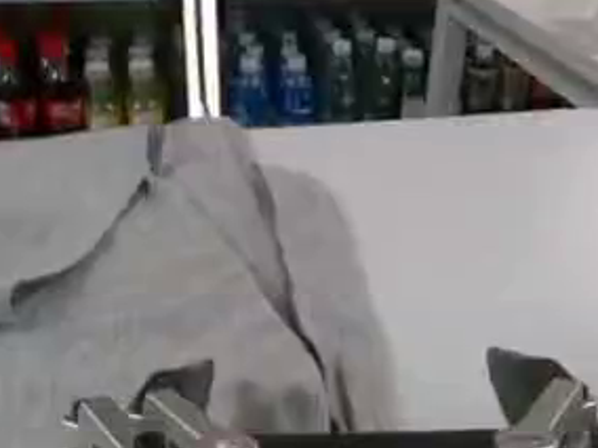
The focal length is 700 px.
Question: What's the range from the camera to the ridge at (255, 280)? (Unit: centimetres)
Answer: It's 31.9 cm away.

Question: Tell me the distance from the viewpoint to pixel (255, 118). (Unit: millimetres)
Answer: Its depth is about 1233 mm.

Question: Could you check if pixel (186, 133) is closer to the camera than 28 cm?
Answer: No

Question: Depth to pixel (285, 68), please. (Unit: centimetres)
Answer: It's roughly 122.0 cm from the lens.

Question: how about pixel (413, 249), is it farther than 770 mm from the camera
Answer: No

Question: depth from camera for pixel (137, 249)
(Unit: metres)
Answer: 0.338 m from the camera.

